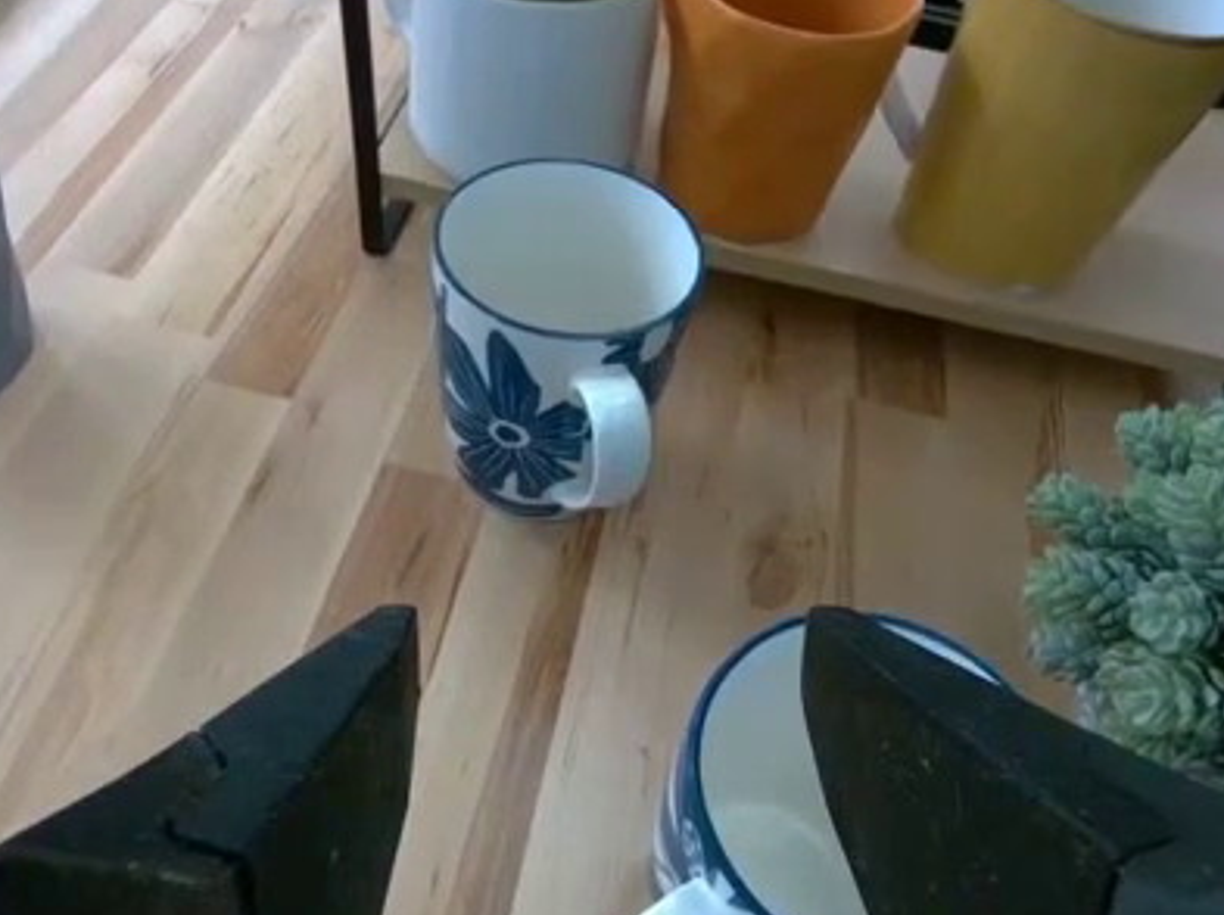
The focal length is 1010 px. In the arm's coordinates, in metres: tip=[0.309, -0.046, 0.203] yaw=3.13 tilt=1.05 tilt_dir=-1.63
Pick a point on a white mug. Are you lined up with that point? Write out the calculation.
White mug: pixel (496, 7)
Going straight down, the gripper lands: below the picture
Error right in the picture ~ -0.017 m
Error up in the picture ~ 0.298 m
Picture right, in the arm's axes = (cos(yaw), sin(yaw)) = (cos(3.13), sin(3.13)) = (-1.000, 0.012)
Picture up, in the arm's axes = (-sin(yaw), cos(yaw)) = (-0.012, -1.000)
Move = error right * picture right + error up * picture up = -0.017 * (-1.000, 0.012) + 0.298 * (-0.012, -1.000) = (0.013, -0.298) m
Goal = tip + move = (0.309, -0.046) + (0.013, -0.298) = (0.322, -0.344) m
Length of the move = sqrt(0.013**2 + (-0.298)**2) = 0.298 m
Lined up (within 0.02 m)? 0.298 >= 0.02, so no
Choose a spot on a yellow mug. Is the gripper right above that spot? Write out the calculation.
Yellow mug: pixel (1069, 129)
Going straight down, the gripper lands: below the picture
Error right in the picture ~ 0.181 m
Error up in the picture ~ 0.258 m
Picture right, in the arm's axes = (cos(yaw), sin(yaw)) = (cos(3.13), sin(3.13)) = (-1.000, 0.012)
Picture up, in the arm's axes = (-sin(yaw), cos(yaw)) = (-0.012, -1.000)
Move = error right * picture right + error up * picture up = 0.181 * (-1.000, 0.012) + 0.258 * (-0.012, -1.000) = (-0.184, -0.256) m
Goal = tip + move = (0.309, -0.046) + (-0.184, -0.256) = (0.125, -0.302) m
Length of the move = sqrt((-0.184)**2 + (-0.256)**2) = 0.315 m
Lined up (within 0.02 m)? 0.315 >= 0.02, so no
